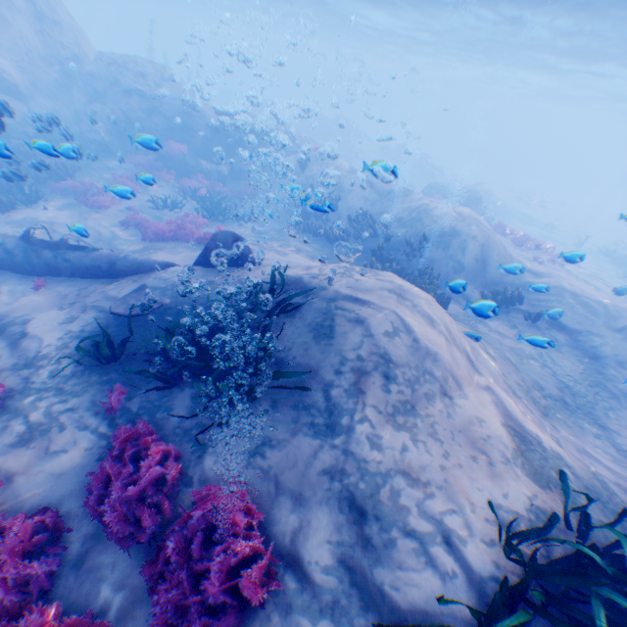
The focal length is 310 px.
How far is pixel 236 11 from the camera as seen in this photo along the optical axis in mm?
42344

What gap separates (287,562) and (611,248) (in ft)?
126

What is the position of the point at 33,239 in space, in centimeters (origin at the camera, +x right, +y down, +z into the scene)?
(-838, -222, 939)

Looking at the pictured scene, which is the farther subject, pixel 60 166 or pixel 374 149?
pixel 374 149

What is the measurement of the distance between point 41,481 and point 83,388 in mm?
1389

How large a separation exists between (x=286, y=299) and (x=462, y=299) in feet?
26.5

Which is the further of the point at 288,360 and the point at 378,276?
the point at 378,276

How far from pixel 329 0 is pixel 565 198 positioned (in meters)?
49.8

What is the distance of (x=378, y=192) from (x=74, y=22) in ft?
73.9

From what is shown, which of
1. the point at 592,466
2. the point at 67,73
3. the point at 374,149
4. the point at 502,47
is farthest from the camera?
the point at 374,149

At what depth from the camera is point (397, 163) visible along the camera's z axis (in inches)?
1426

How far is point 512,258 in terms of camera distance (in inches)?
496

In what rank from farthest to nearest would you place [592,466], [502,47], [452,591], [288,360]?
[502,47]
[592,466]
[288,360]
[452,591]

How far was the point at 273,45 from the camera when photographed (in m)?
71.6

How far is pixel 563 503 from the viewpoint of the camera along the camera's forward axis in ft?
12.6

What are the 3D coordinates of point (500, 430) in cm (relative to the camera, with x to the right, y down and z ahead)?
(282, 177, 474)

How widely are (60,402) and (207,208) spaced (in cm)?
1400

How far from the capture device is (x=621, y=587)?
3.07 metres

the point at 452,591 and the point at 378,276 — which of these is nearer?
the point at 452,591

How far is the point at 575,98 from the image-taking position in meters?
44.9

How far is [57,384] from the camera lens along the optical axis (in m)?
5.07

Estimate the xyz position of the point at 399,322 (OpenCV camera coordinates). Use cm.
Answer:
(145, 16, 532)

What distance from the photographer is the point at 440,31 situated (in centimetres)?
2853
